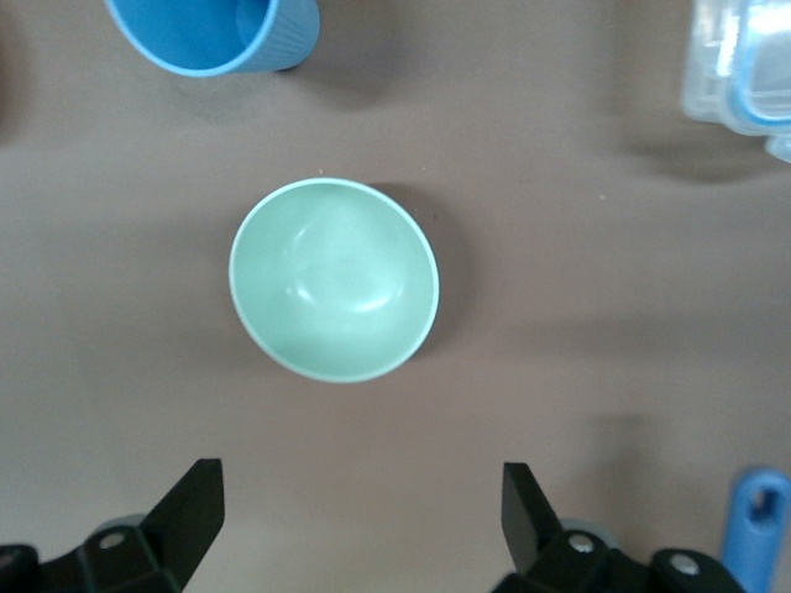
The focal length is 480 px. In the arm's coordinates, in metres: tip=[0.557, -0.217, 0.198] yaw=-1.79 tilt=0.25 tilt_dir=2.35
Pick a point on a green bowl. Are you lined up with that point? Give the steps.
Green bowl: pixel (336, 278)
Where the gripper would land: (413, 307)
Error right in the image ≈ -0.060 m
Error up in the image ≈ 0.010 m
Image right, in the arm's axes = (cos(yaw), sin(yaw)) = (cos(-1.79), sin(-1.79)) = (-0.217, -0.976)
Image up, in the arm's axes = (-sin(yaw), cos(yaw)) = (0.976, -0.217)
Move = error right · image right + error up · image up = -0.060 · (-0.217, -0.976) + 0.010 · (0.976, -0.217) = (0.023, 0.056) m
New position = tip + move = (0.557, -0.217) + (0.023, 0.056) = (0.580, -0.161) m
Distance to move = √(0.023² + 0.056²) = 0.061 m
Lined up (within 0.02 m)? 0.061 ≥ 0.02, so no
